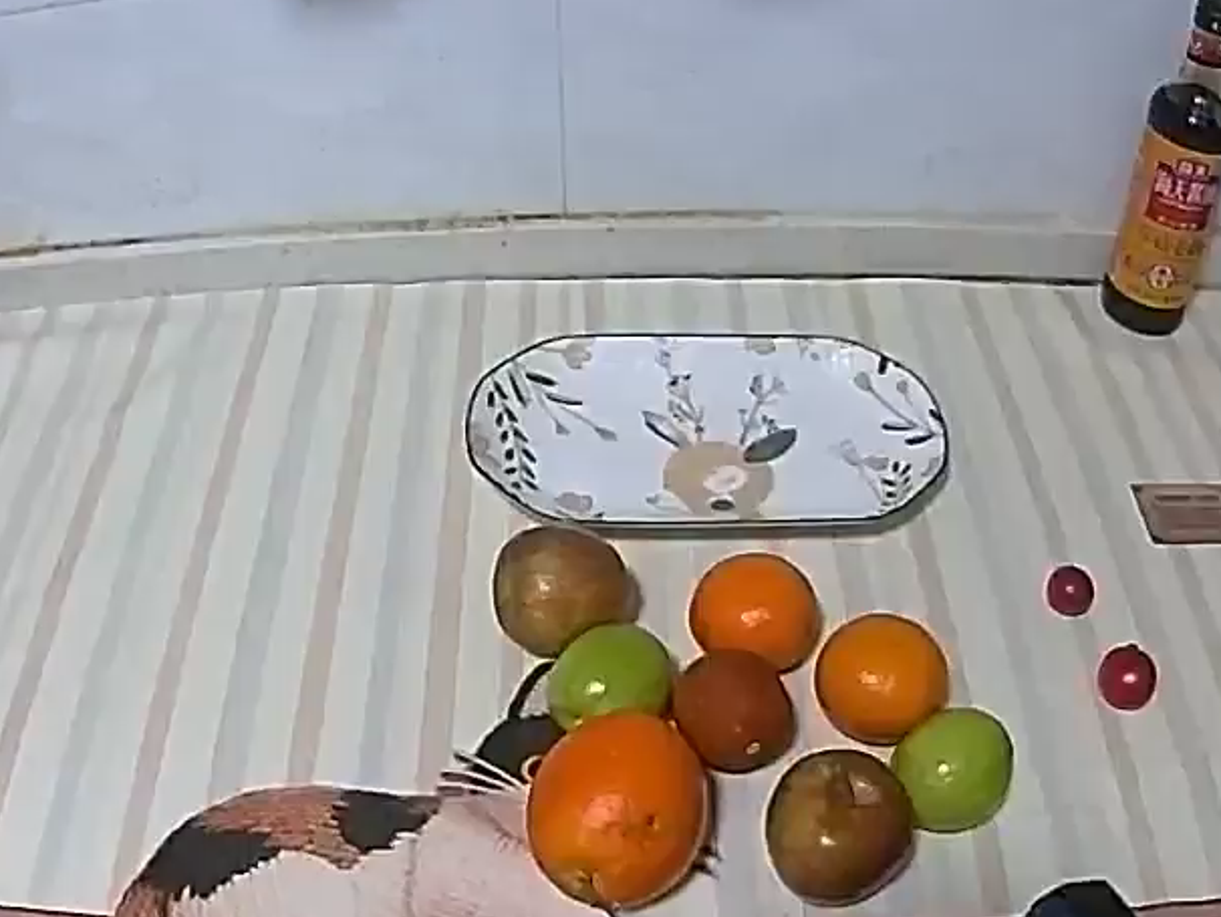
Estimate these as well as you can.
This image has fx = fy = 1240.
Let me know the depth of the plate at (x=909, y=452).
67 cm

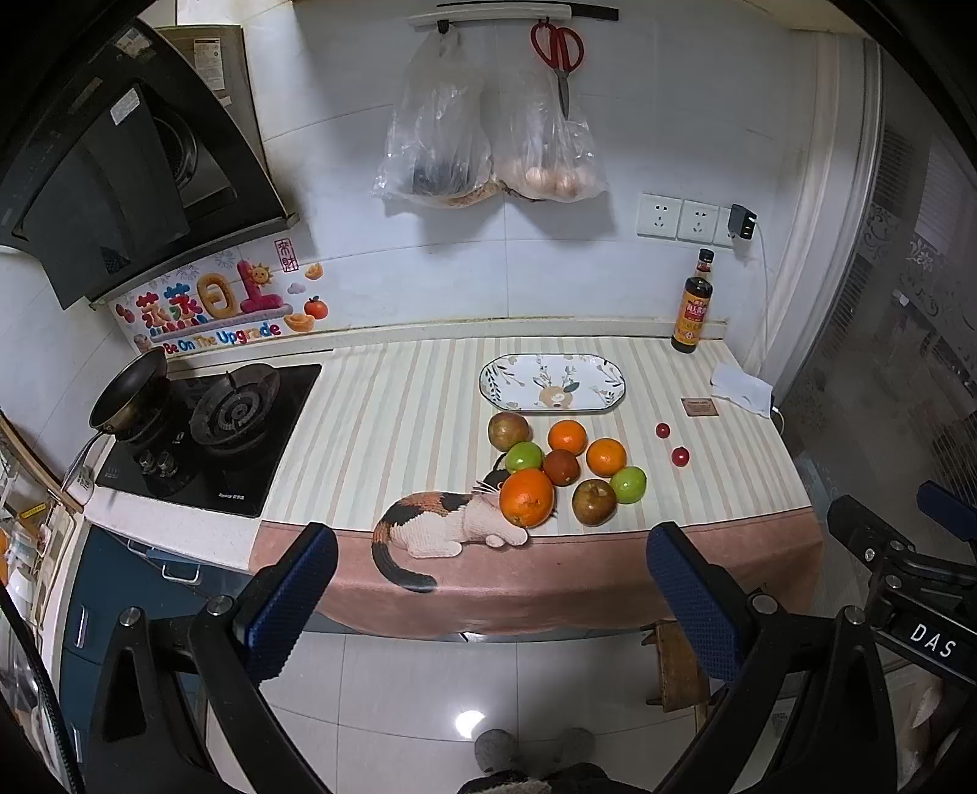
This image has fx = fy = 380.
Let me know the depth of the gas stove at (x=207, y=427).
64 cm

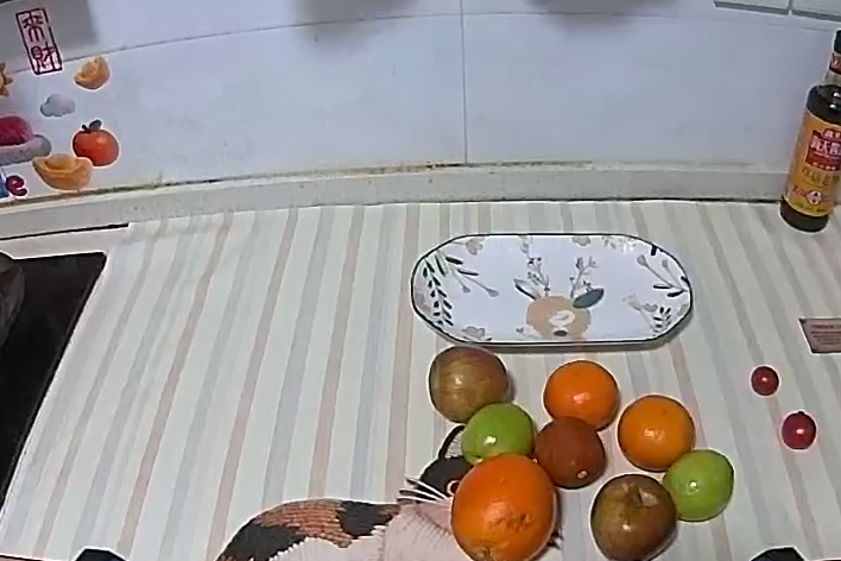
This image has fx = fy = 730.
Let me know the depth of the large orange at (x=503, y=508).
48 cm

